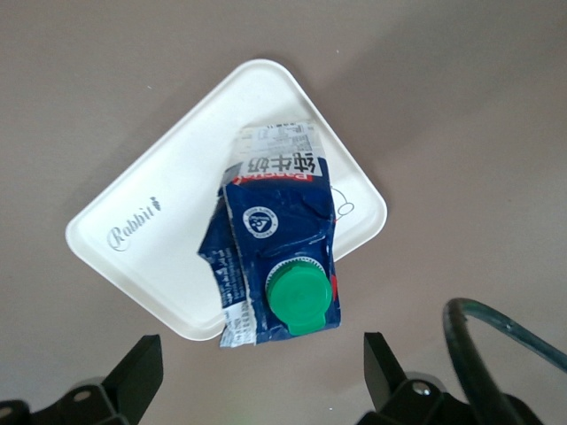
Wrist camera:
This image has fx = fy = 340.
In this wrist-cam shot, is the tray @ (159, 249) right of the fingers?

nope

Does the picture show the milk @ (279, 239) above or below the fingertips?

above

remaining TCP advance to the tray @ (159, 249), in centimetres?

23 cm

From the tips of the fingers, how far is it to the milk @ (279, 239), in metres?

0.05 m

